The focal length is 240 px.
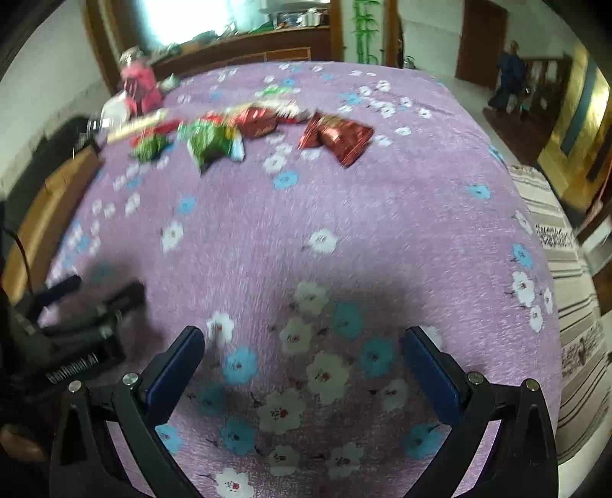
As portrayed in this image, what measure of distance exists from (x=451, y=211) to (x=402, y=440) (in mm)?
168

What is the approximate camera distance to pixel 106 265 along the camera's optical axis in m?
0.164

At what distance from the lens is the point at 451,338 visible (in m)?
0.115

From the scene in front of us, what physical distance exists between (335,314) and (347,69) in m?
0.458

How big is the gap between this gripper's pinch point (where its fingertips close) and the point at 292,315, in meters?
0.009

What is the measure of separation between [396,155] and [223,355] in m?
0.225

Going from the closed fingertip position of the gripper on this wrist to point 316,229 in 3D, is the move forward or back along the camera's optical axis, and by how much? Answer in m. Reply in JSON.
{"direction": "forward", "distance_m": 0.033}

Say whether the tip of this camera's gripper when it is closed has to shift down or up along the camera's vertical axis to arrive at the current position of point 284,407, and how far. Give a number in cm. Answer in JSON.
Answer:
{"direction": "down", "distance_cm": 4.3}

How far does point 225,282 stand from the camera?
0.147m

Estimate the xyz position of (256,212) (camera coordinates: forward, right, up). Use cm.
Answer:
(17.5, -3.6, 3.5)

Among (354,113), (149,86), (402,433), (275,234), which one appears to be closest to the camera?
(402,433)

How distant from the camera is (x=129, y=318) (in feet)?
0.450

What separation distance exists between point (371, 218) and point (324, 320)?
81 mm

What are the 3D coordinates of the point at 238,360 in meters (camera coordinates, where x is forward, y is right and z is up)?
(0.122, -0.037, -0.058)

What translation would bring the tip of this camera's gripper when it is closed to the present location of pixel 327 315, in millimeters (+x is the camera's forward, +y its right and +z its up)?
(3, 13, 4)

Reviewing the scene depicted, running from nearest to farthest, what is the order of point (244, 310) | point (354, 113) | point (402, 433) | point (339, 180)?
point (402, 433), point (244, 310), point (339, 180), point (354, 113)

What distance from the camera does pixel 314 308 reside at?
0.134 metres

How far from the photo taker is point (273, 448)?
0.310ft

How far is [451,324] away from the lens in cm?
11.9

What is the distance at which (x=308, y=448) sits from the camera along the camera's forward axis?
0.307ft

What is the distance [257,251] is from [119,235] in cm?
15.6

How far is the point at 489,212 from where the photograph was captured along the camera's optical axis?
0.159 m

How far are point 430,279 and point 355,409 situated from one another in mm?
92

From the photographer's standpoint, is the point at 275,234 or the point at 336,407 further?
the point at 275,234

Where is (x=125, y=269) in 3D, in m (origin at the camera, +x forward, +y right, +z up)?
(0.159, -0.152, -0.010)

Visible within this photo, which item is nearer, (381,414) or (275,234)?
(381,414)
